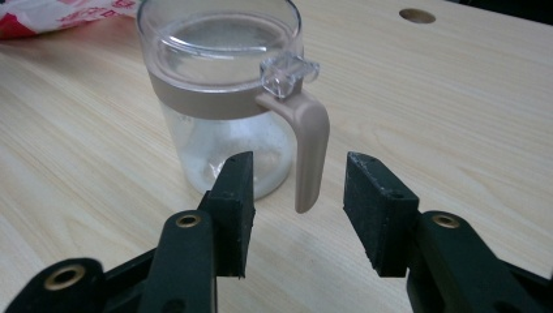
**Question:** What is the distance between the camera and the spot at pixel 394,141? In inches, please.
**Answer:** About 9 inches from the camera.

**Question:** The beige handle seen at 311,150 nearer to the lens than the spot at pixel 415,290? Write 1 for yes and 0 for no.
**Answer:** 0

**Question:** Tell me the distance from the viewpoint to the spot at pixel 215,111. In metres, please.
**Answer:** It's 0.14 metres away.

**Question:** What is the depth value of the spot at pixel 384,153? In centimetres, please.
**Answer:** Close to 22 centimetres.

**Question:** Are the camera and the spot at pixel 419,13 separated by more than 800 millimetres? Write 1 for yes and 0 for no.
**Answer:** 0

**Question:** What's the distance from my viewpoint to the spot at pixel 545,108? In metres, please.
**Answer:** It's about 0.27 metres away.

